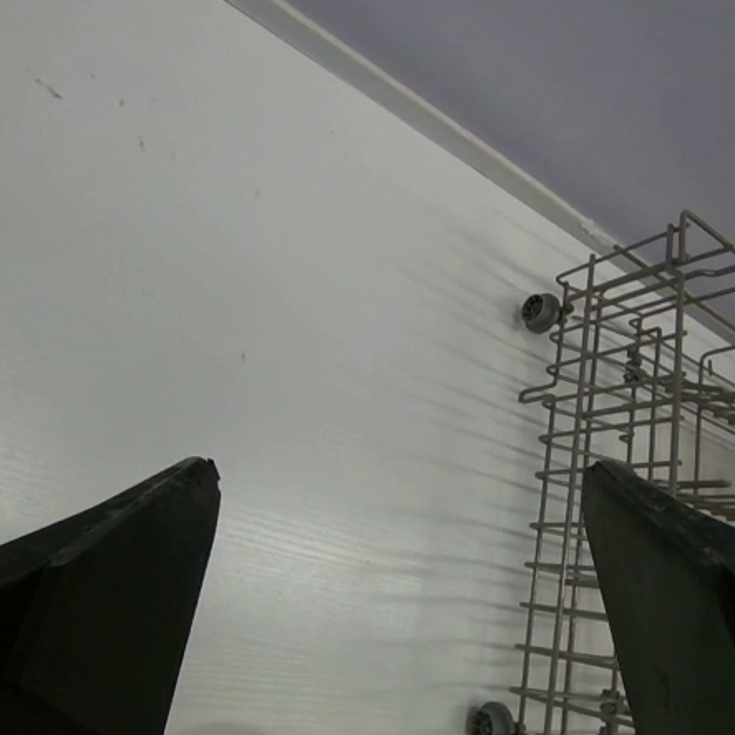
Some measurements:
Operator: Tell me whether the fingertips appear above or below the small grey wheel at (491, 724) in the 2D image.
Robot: In the 2D image, the fingertips are above the small grey wheel at (491, 724).
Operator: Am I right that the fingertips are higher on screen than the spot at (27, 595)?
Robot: Yes.
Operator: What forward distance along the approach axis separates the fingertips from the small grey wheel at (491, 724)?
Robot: The small grey wheel at (491, 724): 0.026 m.
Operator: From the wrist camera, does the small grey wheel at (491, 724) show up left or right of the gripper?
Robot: Should be right.
